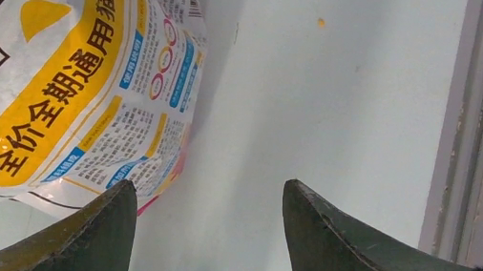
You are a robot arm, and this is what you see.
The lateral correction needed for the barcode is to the left.
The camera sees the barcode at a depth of thirty-three centimetres.
